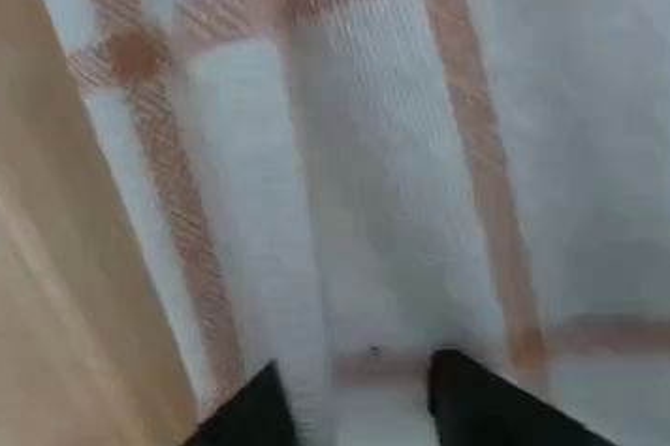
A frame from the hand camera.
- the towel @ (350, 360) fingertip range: 6 millimeters
